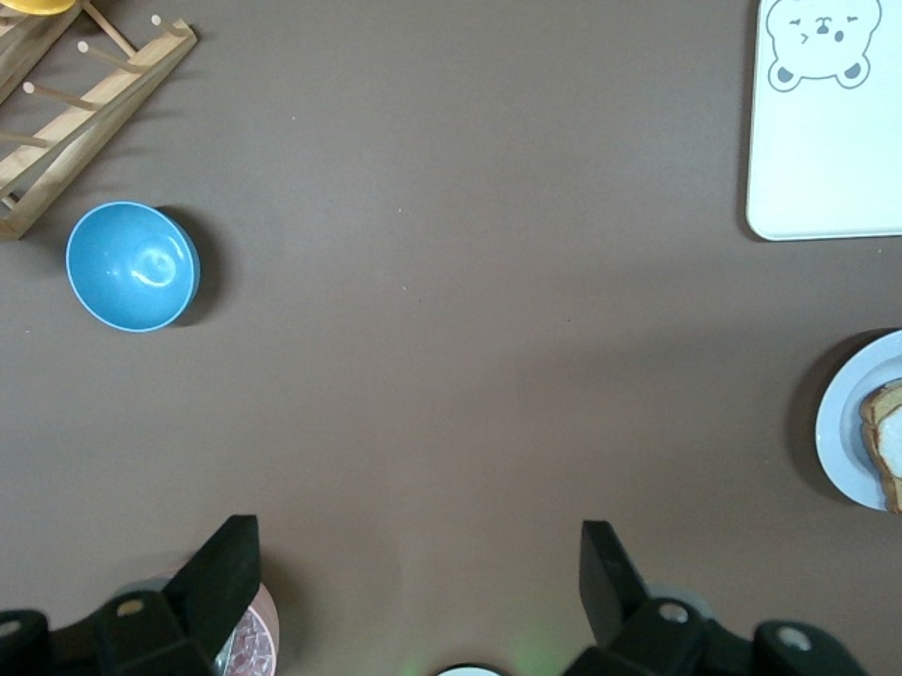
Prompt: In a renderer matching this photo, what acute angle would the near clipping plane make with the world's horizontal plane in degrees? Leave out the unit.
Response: 10

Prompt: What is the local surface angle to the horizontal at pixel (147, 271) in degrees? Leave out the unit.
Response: 6

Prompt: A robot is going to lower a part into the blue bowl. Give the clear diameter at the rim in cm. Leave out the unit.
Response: 12.5

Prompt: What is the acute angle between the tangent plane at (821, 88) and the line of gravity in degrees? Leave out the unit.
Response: 89

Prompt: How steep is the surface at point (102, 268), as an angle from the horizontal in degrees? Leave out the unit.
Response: 42

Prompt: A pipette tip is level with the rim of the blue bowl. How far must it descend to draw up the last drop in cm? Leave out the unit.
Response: 3.8

